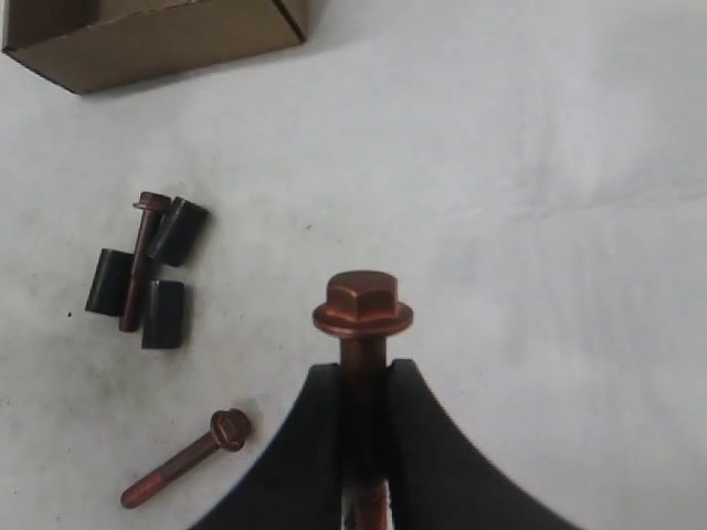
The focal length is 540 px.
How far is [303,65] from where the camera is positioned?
0.924 feet

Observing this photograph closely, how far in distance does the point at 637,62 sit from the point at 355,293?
204 millimetres

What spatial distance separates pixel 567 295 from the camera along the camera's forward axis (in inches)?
8.78

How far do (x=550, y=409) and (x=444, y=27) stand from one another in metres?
0.18

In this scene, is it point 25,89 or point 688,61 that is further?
point 25,89

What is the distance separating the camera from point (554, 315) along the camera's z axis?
0.731 ft

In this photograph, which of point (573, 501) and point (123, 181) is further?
point (123, 181)

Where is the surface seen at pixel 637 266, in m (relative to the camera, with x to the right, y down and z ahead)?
(0.112, 0.011, 0.218)

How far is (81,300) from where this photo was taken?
290mm

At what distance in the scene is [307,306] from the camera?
25.5 centimetres

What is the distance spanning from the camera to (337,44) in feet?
0.91

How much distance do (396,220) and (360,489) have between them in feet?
0.52

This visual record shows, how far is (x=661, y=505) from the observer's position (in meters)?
0.20

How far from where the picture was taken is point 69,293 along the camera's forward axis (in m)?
0.29

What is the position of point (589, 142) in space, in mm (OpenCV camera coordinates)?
(99, -42, 233)

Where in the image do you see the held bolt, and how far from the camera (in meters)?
(362,304), 0.095 meters

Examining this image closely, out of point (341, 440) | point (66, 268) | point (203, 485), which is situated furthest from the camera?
point (66, 268)

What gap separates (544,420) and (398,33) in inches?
7.51
